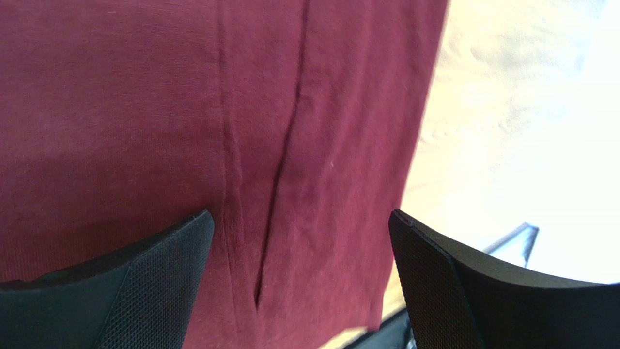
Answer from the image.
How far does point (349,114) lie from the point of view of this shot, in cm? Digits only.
18.7
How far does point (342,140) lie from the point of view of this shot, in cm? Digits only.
19.1
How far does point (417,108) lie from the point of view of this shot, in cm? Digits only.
23.2
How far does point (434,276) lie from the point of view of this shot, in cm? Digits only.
9.7
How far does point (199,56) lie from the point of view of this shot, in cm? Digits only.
12.8
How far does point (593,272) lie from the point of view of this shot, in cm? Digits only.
56.7
